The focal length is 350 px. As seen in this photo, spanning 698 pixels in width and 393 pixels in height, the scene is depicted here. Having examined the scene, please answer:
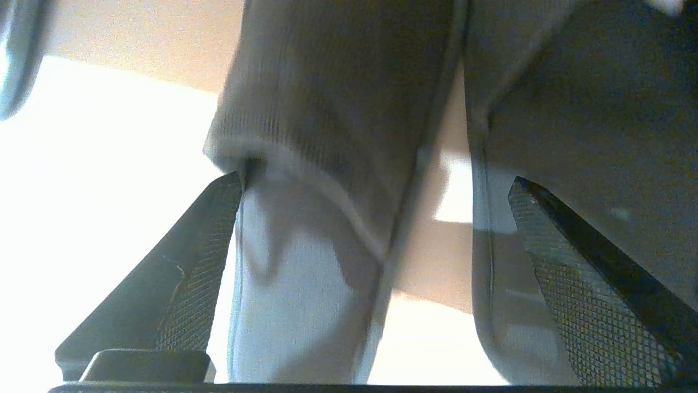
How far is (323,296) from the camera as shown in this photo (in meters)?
0.140

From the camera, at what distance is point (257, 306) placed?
148 millimetres

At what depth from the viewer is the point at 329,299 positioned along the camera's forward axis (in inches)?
5.52

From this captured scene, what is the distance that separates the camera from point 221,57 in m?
0.176

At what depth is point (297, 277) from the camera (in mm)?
142

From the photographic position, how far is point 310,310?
141mm
